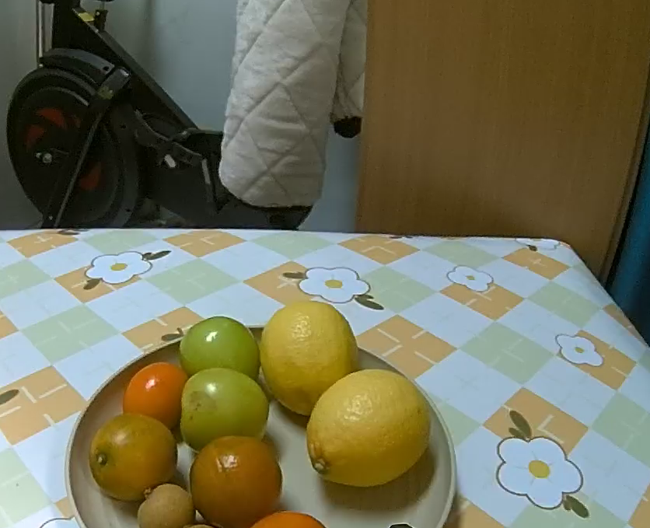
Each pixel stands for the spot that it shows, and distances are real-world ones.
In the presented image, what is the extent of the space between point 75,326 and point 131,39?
1.257m

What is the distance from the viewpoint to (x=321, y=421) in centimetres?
26.4

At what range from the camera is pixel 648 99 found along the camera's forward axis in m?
0.508

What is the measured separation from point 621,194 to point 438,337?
31.1 cm

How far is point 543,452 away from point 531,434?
1.6cm

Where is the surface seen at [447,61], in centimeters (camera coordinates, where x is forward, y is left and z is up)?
(58.9, -13.7, 21.9)

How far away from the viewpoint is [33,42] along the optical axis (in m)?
1.459

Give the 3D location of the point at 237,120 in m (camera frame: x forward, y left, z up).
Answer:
(0.856, 0.123, 0.219)

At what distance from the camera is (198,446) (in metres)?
0.266

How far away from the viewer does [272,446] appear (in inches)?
11.80

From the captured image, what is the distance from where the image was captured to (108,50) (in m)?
1.153

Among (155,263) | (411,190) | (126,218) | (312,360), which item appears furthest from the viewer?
(126,218)

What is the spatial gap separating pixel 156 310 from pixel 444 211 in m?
0.377

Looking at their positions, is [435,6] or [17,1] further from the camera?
[17,1]

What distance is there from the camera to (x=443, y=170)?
0.648m

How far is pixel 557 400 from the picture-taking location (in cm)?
36.3

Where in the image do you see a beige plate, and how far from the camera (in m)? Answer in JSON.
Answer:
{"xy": [439, 473], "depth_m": 0.275}

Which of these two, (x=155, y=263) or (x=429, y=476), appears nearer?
(x=429, y=476)
